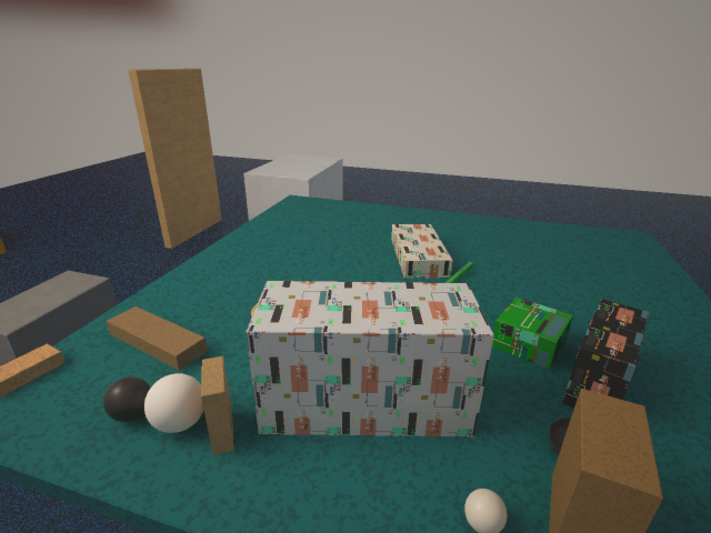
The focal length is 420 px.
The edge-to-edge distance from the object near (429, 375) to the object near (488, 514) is 3 inches.
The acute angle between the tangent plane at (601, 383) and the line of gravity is 0 degrees.
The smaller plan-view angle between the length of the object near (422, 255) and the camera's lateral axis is 87 degrees.
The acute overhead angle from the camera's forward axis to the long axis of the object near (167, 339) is 60 degrees.
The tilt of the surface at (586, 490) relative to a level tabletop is 90 degrees.
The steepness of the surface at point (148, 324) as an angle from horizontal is 0 degrees.
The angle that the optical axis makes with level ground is 26 degrees.
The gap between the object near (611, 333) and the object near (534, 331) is 1 inch.
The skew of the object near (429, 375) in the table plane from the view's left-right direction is 0 degrees.
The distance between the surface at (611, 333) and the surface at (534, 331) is 4 inches.
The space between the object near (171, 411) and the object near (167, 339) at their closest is 3 inches.
